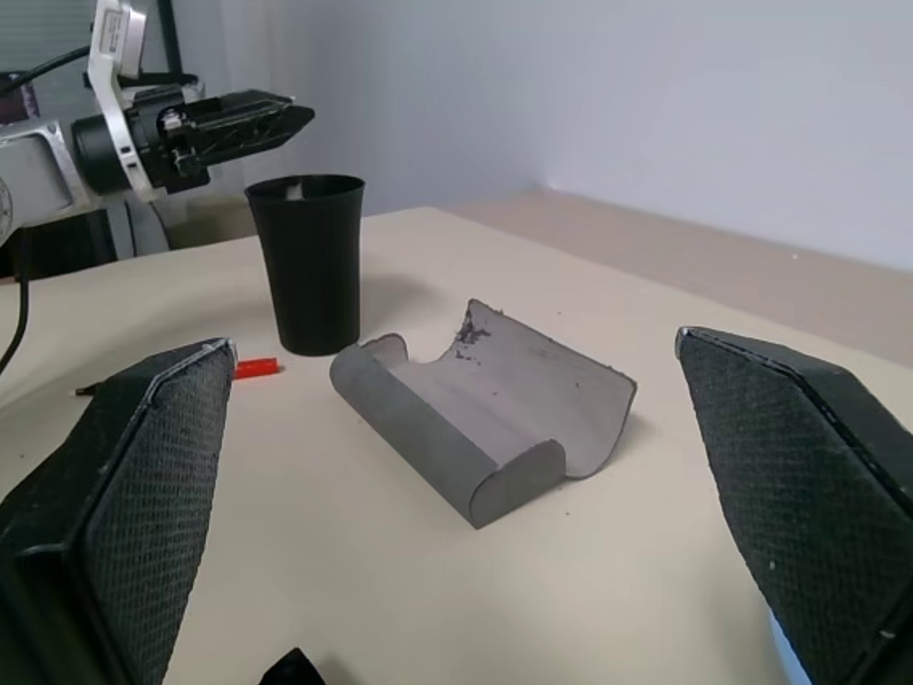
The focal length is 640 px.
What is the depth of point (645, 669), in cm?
22.0
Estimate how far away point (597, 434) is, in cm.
33.6
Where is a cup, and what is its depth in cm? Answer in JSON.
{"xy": [325, 251], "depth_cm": 41.7}
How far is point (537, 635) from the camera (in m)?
0.235
